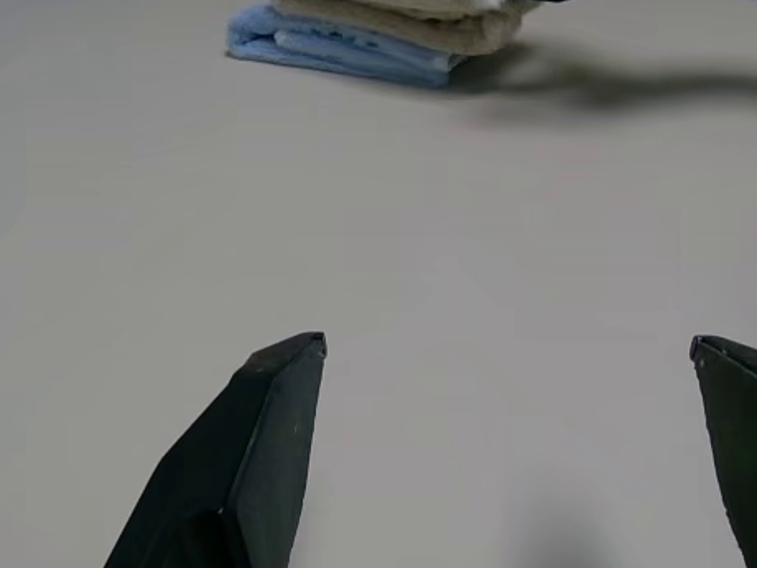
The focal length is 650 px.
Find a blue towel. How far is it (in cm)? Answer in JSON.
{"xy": [262, 33], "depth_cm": 47.1}
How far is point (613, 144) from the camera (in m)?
0.378
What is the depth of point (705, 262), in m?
0.285
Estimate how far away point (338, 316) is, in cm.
25.0
